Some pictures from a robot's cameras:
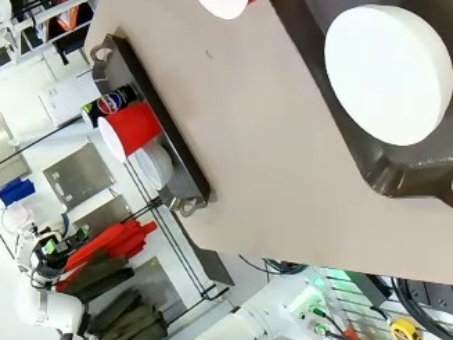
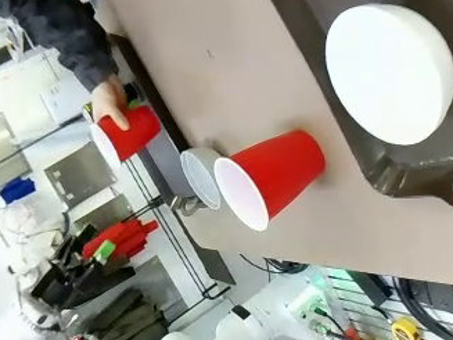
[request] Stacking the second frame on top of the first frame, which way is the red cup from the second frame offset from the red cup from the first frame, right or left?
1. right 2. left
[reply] 1
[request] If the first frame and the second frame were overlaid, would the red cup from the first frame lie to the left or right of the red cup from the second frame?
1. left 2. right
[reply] 1
